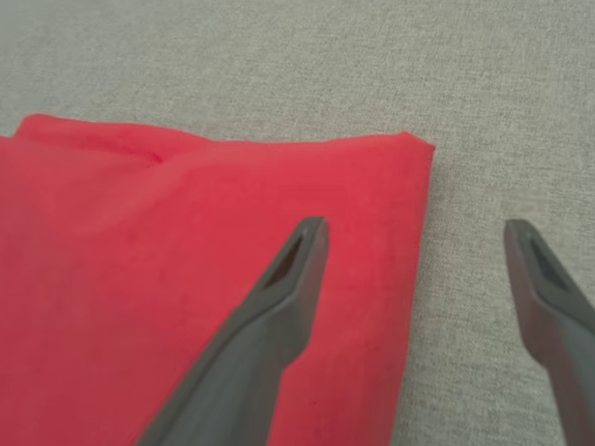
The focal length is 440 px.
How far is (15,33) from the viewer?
0.391 metres

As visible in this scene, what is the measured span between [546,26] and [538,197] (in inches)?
4.27

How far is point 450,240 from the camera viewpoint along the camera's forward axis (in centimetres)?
16.3

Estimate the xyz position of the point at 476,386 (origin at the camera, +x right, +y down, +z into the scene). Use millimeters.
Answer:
(57, 53, 138)

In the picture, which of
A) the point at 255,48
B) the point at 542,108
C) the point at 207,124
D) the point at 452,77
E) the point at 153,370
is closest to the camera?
the point at 153,370

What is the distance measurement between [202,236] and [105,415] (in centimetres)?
6.2

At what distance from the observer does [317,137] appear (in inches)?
8.34

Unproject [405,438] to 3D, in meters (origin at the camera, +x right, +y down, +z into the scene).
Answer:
(0.034, 0.069, 0.141)

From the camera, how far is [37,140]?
0.756 ft

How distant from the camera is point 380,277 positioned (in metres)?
0.141

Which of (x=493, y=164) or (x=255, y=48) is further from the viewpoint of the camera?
(x=255, y=48)

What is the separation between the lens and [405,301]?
0.141 m

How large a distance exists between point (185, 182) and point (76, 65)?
202 mm

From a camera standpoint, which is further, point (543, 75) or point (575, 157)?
point (543, 75)

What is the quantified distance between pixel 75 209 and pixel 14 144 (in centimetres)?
5.0

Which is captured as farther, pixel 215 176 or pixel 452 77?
pixel 452 77

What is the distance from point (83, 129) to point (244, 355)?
191 millimetres

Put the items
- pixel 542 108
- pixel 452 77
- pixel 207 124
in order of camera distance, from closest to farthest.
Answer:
pixel 542 108
pixel 452 77
pixel 207 124

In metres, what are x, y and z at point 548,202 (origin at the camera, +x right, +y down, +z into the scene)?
(0.096, -0.007, 0.155)

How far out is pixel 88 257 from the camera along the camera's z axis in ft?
0.579

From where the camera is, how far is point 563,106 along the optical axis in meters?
0.173

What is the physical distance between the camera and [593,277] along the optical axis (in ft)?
0.449
